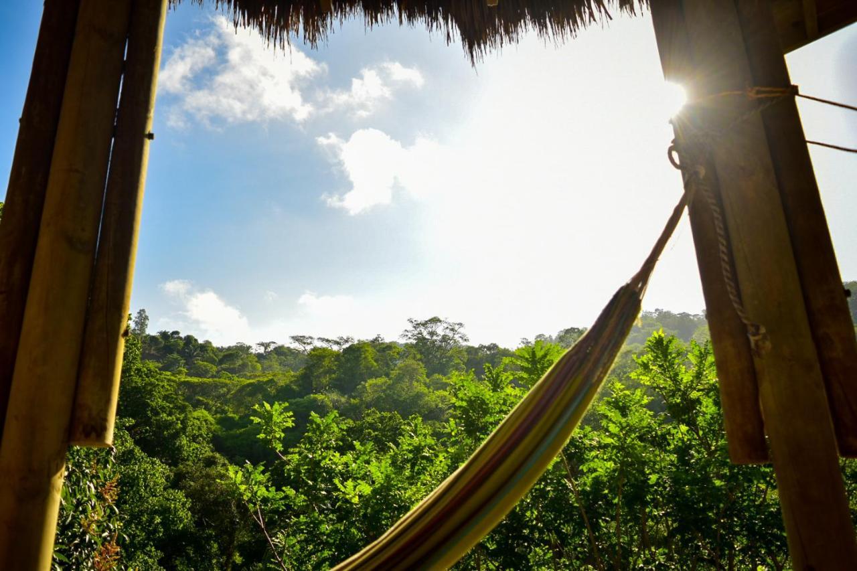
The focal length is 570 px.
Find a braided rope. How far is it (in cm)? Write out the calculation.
Position in the image: (723, 250)
Edge pixels: (673, 141), (762, 353)
Span in pixels = √((762 - 673)² + (353 - 141)²) = 230 px
Actual span ≈ 55.0 cm
Depth = focal length × actual span / span in pixels = 570 × 55.0 / 230 = 136.3 cm
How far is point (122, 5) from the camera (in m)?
1.694
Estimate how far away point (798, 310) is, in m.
1.277
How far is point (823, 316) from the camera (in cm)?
129.3
